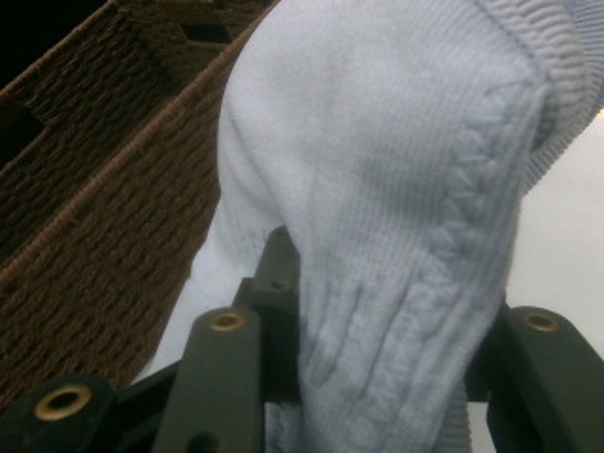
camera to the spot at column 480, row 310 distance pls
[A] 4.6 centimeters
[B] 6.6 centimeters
[B] 6.6 centimeters
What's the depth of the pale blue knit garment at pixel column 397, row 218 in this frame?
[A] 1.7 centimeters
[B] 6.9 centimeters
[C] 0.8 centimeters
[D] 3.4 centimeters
[B] 6.9 centimeters
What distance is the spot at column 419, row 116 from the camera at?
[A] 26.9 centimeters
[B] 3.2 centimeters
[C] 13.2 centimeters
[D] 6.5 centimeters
[D] 6.5 centimeters
